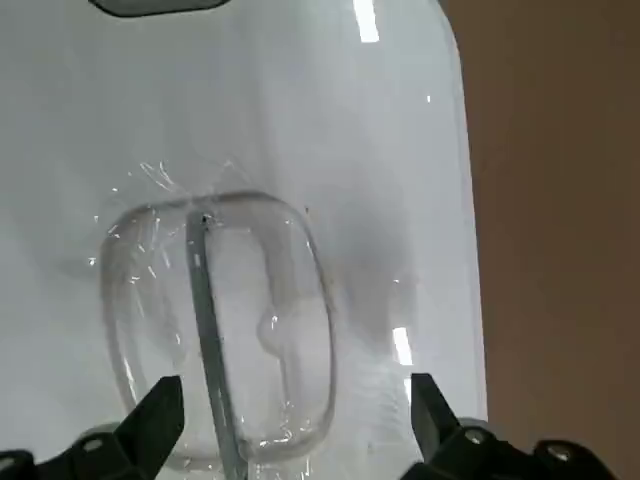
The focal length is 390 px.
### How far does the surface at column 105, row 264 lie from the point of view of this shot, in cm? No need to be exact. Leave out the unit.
18

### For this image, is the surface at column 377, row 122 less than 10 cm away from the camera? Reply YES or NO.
NO.

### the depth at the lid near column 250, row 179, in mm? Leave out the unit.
179

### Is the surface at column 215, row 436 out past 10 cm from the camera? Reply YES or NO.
YES.

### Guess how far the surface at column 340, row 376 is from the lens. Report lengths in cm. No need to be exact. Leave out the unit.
19

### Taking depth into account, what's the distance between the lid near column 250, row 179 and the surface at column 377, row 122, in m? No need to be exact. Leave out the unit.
0.06

